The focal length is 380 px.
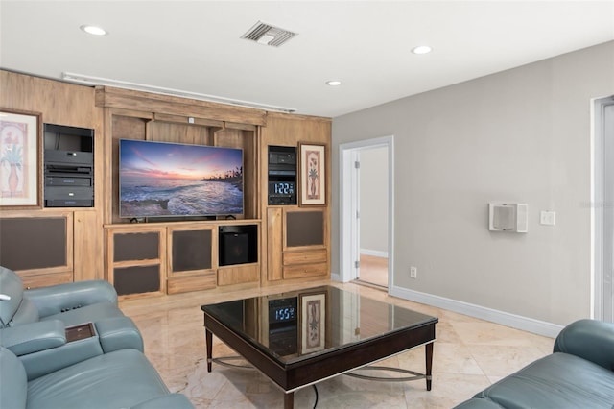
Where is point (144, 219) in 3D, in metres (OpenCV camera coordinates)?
(-2.02, 0.18, 4.68)

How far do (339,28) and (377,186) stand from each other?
18.4 feet

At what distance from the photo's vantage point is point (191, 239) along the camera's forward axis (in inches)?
186

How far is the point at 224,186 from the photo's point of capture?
16.8ft

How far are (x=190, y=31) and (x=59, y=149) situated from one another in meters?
2.23

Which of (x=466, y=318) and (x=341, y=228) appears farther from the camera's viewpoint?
(x=341, y=228)

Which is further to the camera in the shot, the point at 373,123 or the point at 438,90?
the point at 373,123

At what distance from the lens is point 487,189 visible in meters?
3.87

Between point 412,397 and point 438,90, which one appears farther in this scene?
point 438,90

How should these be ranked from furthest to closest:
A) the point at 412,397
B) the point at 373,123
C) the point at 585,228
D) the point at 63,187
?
the point at 373,123, the point at 63,187, the point at 585,228, the point at 412,397

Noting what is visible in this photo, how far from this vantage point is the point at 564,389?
1.56m

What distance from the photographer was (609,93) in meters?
3.03

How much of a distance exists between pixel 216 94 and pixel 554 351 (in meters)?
4.09

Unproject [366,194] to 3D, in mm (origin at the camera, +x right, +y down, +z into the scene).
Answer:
(1321, -226, 8453)

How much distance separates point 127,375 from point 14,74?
3.52 metres

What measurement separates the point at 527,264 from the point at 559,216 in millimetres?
535

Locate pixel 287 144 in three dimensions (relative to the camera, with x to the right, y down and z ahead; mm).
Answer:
(-289, -880, 5539)

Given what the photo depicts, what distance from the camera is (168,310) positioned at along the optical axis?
426 cm

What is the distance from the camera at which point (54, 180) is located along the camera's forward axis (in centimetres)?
387

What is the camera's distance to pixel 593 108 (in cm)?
314

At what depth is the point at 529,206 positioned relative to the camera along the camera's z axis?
139 inches

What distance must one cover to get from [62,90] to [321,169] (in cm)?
342

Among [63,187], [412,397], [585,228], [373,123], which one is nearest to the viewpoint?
[412,397]
